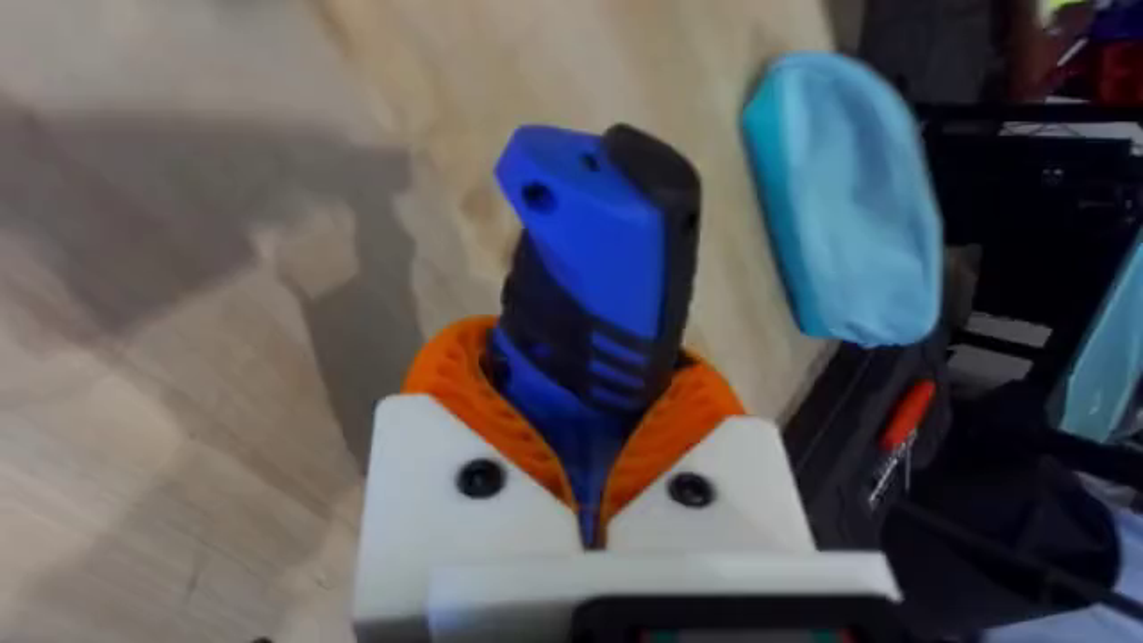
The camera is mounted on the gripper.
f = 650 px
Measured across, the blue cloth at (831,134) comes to 3.9 inches.
